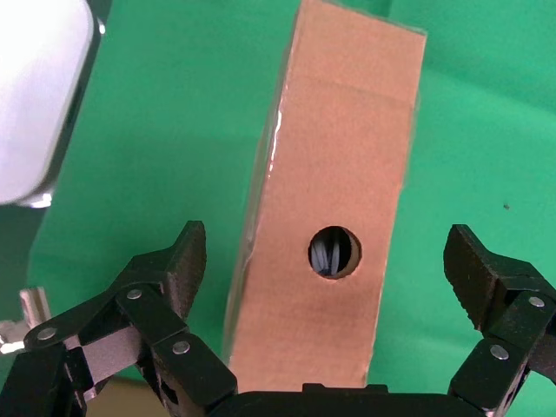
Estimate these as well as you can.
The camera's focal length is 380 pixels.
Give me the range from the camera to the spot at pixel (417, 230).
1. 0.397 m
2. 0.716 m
1
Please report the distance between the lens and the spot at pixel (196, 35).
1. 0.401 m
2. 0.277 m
1
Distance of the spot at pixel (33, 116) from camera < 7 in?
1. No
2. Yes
1
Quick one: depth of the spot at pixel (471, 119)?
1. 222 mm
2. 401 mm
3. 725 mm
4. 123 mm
2
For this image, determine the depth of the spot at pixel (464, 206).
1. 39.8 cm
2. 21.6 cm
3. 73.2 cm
1
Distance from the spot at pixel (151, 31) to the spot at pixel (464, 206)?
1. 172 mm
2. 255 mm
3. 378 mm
3
